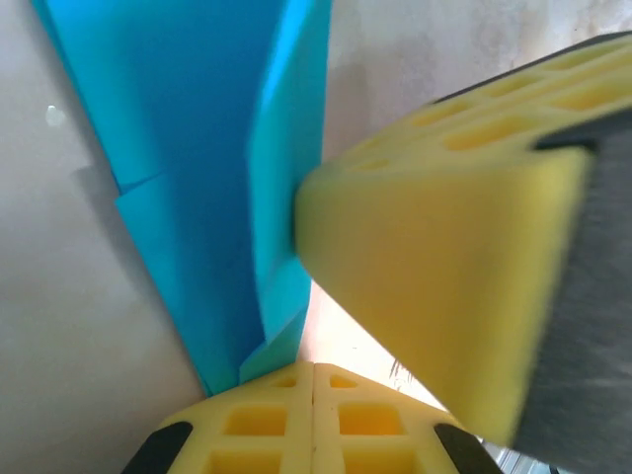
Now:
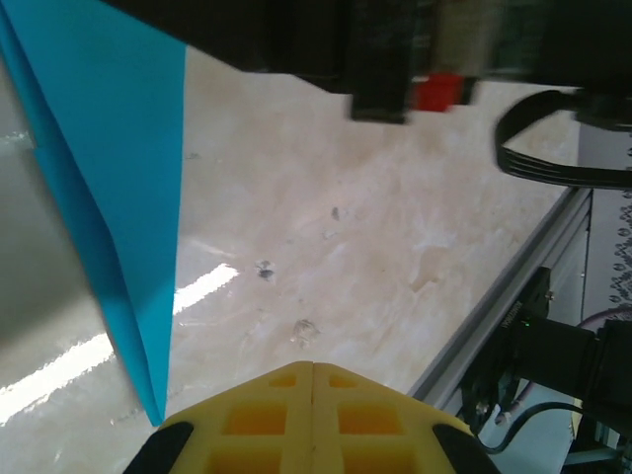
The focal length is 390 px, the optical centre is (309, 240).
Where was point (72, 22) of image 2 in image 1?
out of view
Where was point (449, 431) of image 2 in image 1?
on the gripper
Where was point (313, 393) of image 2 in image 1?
on the gripper
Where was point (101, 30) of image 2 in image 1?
out of view
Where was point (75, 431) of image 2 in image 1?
out of view
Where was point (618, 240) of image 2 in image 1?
out of view
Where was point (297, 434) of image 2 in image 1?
on the gripper
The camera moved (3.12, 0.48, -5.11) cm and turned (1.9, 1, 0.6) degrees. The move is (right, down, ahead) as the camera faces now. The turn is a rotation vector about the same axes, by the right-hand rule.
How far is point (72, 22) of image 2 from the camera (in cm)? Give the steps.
In image 1: out of view, so can't triangulate
Depth ≈ 9.7 cm
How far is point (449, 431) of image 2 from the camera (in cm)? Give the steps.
In image 1: it moves with the camera, so can't triangulate
Depth ≈ 6.1 cm
